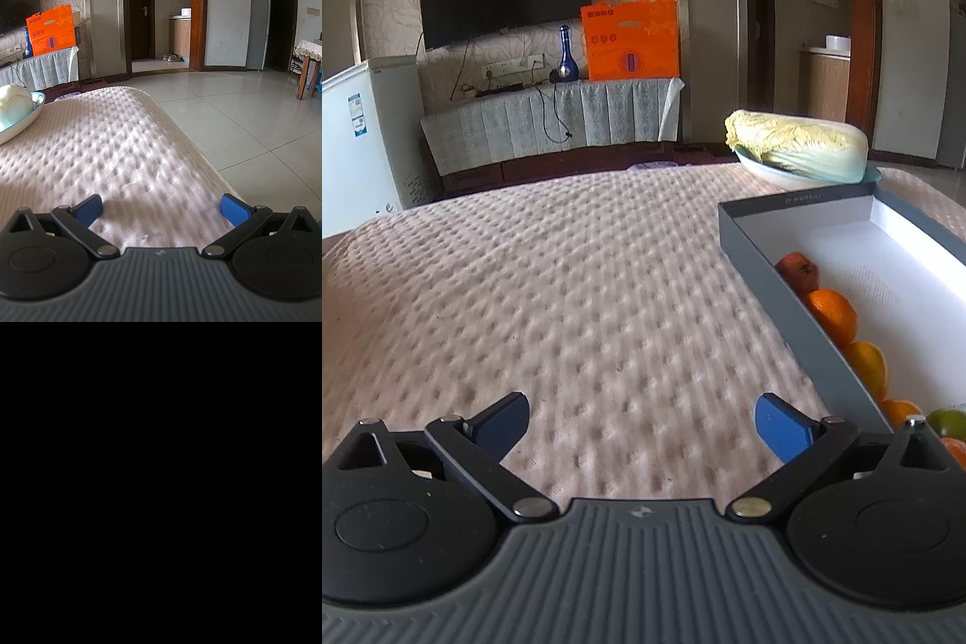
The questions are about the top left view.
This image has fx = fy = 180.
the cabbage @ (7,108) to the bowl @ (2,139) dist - 5.2 cm.
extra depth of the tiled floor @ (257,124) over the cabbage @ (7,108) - 96.8 cm.
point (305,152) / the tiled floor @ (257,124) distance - 41.1 cm.
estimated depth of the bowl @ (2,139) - 20.5 cm.
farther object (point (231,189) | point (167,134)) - Point (167,134).
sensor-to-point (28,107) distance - 24.5 cm.
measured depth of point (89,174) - 18.2 cm.
